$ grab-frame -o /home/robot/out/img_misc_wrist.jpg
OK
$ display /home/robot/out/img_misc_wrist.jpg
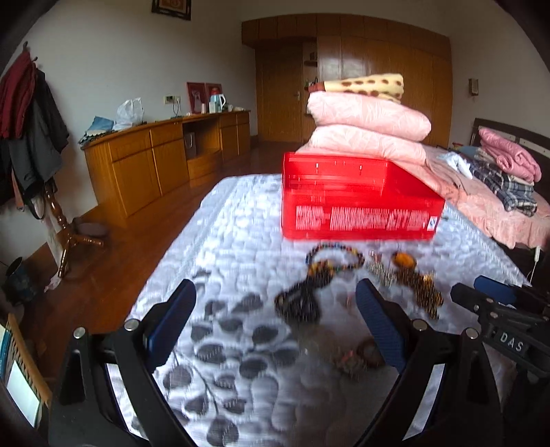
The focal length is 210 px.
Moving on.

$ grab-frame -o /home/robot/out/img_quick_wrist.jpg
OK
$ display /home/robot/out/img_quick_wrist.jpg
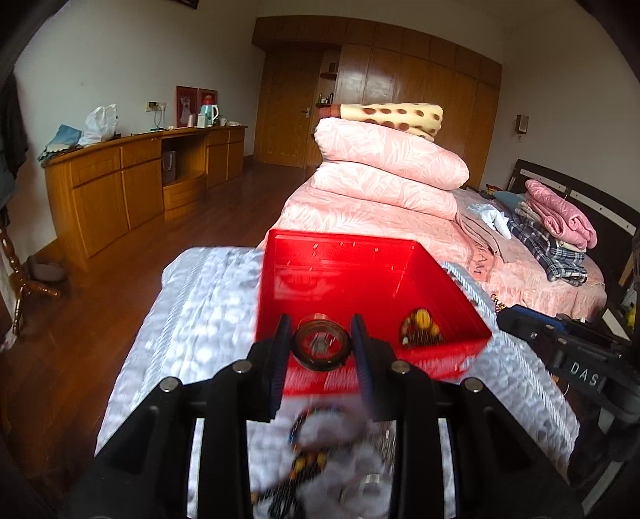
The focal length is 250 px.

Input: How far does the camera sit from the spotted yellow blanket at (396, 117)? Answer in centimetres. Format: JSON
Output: {"answer_cm": 85.4}
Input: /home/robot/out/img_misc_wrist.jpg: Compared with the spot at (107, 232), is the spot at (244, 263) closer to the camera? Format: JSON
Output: {"answer": true}
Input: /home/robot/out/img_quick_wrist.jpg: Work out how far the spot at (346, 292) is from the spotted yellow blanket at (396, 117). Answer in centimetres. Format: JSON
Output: {"answer_cm": 84.2}
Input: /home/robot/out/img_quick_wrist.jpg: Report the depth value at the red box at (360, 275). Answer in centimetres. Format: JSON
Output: {"answer_cm": 41.5}
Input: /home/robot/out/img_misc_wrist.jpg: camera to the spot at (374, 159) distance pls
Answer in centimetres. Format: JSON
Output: {"answer_cm": 43.5}
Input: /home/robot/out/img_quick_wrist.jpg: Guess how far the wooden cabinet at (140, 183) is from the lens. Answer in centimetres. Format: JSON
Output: {"answer_cm": 123.7}
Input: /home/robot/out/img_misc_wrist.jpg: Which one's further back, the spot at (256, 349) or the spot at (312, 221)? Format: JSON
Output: {"answer": "spot at (312, 221)"}
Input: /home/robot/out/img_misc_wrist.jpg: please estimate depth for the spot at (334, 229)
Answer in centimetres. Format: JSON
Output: {"answer_cm": 27.0}
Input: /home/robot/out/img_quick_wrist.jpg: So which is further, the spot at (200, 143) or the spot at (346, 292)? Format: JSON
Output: {"answer": "spot at (200, 143)"}
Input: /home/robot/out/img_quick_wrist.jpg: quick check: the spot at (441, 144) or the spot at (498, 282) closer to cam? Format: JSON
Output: {"answer": "spot at (498, 282)"}
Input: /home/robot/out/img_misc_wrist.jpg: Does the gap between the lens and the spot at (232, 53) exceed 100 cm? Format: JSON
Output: {"answer": true}
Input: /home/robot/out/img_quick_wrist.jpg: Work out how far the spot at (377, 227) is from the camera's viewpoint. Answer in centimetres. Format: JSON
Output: {"answer_cm": 80.6}
